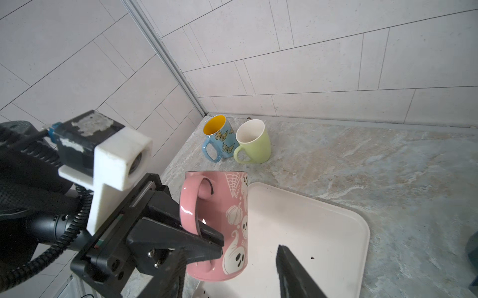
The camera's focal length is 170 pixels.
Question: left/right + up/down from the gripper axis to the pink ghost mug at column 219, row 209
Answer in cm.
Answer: left by 0.9 cm and down by 2.9 cm

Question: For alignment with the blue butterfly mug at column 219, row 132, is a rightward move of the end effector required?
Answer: no

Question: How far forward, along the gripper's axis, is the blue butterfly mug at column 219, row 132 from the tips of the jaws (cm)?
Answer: 42.4 cm

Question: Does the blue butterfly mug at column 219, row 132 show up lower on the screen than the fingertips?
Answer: no

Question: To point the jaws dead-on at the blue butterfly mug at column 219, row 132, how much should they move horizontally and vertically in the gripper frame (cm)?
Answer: left by 2.6 cm and down by 7.1 cm

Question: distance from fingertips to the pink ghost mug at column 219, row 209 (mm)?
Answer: 75 mm

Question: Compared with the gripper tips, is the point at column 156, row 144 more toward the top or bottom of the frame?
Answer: top

